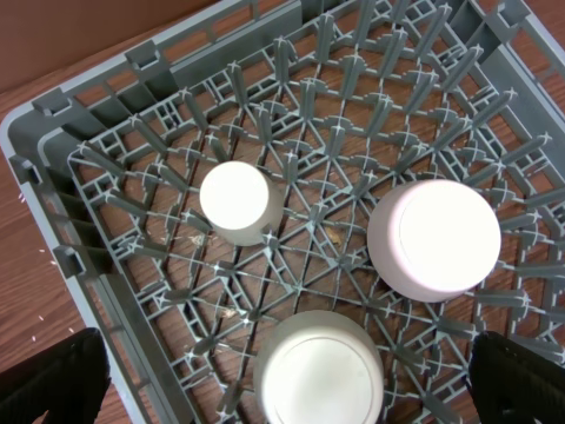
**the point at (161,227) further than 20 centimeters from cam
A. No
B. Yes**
B

